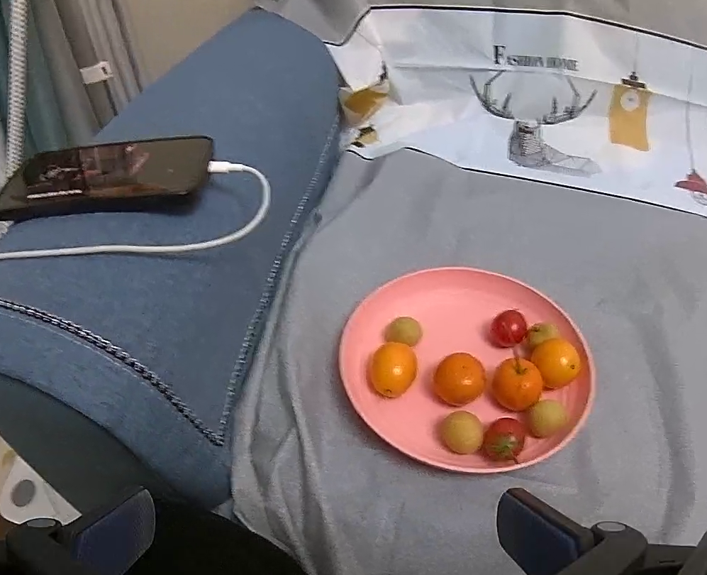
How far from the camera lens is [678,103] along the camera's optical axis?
0.651m

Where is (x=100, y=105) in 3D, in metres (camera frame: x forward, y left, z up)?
(0.807, 0.431, 0.331)

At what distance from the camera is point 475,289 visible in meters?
0.464

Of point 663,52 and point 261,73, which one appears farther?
point 663,52

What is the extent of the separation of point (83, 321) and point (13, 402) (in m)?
0.067

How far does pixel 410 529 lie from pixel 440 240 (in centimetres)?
30.1

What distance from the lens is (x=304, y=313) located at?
434 mm

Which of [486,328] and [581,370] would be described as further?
[486,328]

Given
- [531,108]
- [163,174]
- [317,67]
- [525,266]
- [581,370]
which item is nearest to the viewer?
[163,174]

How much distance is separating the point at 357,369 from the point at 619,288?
0.929ft

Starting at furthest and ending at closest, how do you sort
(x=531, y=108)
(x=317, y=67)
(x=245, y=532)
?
(x=531, y=108) → (x=317, y=67) → (x=245, y=532)

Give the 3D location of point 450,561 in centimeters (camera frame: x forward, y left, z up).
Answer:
(30.4, -6.5, -17.5)

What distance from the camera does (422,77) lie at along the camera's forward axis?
726 mm

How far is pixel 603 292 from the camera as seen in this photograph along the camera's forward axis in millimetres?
480

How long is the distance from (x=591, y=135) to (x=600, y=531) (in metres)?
0.703

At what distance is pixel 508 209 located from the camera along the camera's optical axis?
22.60 inches

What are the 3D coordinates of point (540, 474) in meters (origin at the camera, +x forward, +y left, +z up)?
(0.342, -0.135, -0.129)

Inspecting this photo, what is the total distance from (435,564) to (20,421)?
28.1cm

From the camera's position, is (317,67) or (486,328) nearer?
(486,328)

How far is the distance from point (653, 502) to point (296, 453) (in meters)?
0.265

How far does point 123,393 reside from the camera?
255 mm

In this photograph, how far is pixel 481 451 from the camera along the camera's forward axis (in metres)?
0.352

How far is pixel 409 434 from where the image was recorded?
0.368 meters
